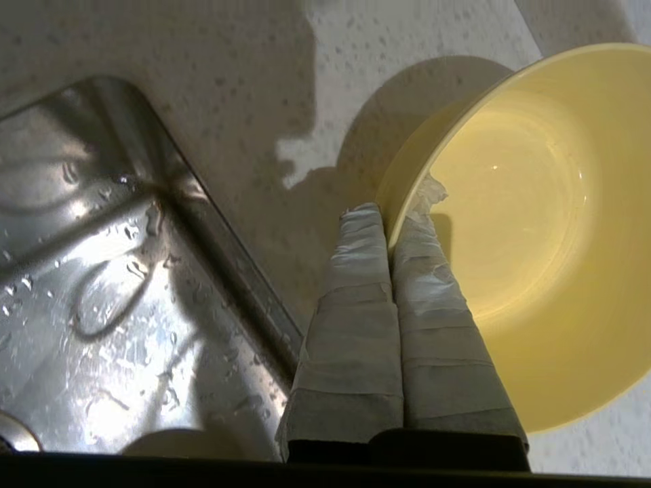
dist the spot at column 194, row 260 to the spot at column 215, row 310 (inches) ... 2
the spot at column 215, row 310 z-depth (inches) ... 14
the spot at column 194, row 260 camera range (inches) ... 14
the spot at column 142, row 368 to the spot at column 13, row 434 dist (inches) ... 4
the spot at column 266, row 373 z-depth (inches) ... 15
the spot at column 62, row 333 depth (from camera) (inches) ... 13
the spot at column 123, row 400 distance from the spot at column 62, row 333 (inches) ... 3
